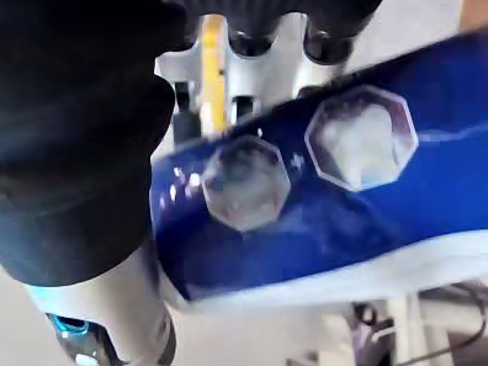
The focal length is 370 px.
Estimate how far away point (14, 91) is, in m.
0.046
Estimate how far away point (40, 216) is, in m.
0.066
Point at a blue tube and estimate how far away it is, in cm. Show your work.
Position in the image: (403, 163)
Edges: (378, 64), (444, 235)
Size in pixels = √((444 − 378)² + (235 − 64)²) = 183 px
True size ≈ 4.5 cm
Depth = focal length × true size ÷ size in pixels = 370 × 4.5 ÷ 183 = 9.1 cm
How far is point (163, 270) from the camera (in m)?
0.107
